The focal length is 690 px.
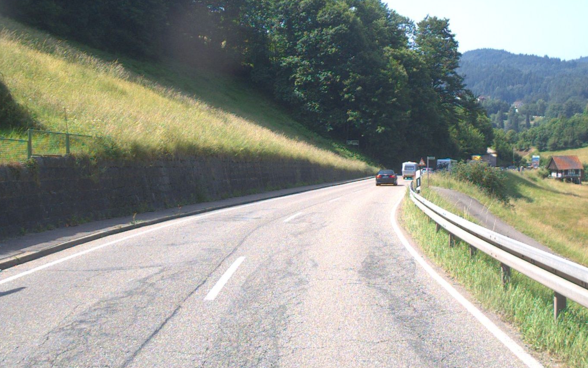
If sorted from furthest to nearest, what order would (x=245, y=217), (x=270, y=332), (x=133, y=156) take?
1. (x=133, y=156)
2. (x=245, y=217)
3. (x=270, y=332)

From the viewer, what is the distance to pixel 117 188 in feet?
71.9

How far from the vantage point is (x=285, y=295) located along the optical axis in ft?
28.2

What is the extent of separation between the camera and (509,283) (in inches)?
318

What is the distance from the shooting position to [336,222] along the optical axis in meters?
19.3

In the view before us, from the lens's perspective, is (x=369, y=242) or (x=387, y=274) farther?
(x=369, y=242)

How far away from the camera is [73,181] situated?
1902cm

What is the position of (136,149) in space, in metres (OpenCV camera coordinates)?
(-5.36, -1.13, 23.83)

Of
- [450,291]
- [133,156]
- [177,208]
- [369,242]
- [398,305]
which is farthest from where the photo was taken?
[177,208]

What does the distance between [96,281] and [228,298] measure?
244 cm

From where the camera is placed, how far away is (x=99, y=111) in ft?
80.4

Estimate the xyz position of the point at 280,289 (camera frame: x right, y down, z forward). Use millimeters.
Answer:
(-169, 1294, 8974)

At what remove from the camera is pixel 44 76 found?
30120 millimetres

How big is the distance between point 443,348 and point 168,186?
21393mm

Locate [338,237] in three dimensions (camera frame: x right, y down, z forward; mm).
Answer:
(988, 1119, 15285)

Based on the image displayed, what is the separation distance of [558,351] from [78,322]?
4.68 m

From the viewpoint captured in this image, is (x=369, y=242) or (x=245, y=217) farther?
(x=245, y=217)

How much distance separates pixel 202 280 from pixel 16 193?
7.73 m

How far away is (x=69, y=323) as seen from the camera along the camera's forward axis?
7.22 m

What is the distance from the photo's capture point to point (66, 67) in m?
36.5

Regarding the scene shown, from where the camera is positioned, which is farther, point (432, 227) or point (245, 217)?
point (245, 217)

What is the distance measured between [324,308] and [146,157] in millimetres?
18111

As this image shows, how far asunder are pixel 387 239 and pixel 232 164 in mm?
22148
